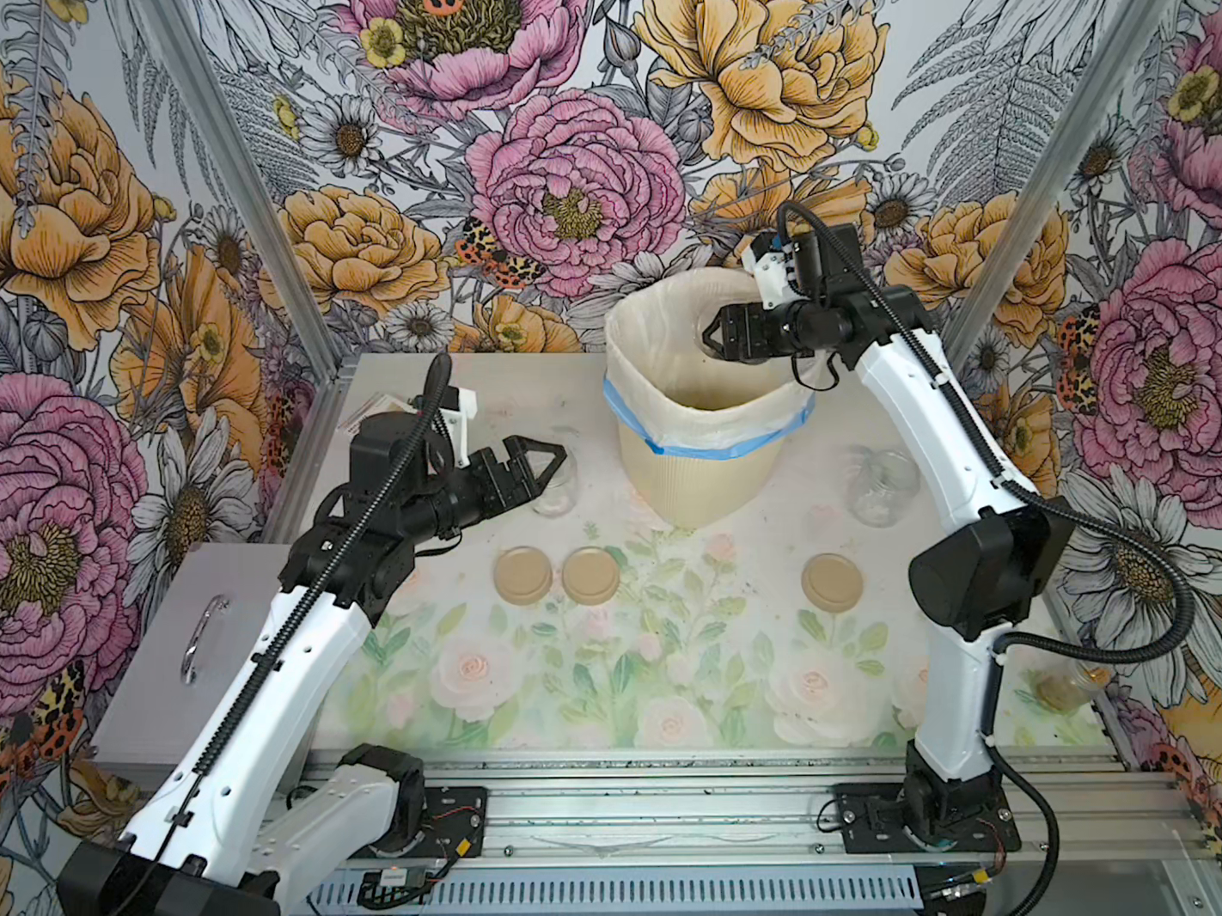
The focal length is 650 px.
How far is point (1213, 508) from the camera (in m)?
0.736
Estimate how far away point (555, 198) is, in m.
1.022
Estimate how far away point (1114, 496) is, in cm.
88.0
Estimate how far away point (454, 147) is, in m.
0.955
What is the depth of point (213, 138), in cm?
90.7
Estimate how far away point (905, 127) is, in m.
0.940
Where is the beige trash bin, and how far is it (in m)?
(696, 501), 1.036 m
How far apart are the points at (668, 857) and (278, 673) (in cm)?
51.9
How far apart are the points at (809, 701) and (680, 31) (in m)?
0.885
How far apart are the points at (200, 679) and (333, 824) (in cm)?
26.9
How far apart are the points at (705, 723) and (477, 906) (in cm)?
32.2
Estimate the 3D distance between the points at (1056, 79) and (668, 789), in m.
1.065
